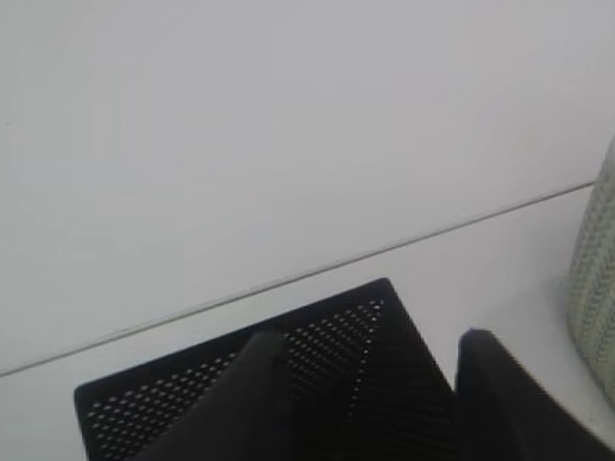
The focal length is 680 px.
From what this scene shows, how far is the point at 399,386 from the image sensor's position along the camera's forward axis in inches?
6.80

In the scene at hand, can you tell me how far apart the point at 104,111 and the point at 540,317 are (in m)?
0.233

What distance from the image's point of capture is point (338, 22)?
414mm

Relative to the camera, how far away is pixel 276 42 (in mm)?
398

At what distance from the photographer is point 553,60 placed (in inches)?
15.91

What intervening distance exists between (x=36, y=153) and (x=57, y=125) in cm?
2.0

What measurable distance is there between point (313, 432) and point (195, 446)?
0.389 ft

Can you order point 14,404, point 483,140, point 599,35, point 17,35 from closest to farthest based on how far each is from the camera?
point 14,404 < point 483,140 < point 17,35 < point 599,35

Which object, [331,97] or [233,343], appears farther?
[331,97]

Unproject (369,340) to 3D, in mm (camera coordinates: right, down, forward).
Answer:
(16, 28, 172)

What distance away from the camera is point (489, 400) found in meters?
0.093

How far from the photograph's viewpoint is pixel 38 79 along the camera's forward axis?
364 millimetres

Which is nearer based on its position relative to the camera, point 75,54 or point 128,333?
point 128,333

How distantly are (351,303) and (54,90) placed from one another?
0.848 feet

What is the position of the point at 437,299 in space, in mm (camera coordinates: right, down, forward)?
(56, 30, 291)

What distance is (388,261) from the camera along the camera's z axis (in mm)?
302

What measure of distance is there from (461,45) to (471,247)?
0.157m

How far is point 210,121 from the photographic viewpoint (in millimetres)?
352

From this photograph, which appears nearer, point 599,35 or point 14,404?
point 14,404

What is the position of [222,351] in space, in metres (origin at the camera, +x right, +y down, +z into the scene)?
(-0.018, 0.027, 0.154)

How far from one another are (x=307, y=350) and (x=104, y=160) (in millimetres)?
200

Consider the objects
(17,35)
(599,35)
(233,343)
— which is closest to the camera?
(233,343)

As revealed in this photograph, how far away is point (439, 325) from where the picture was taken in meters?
0.283
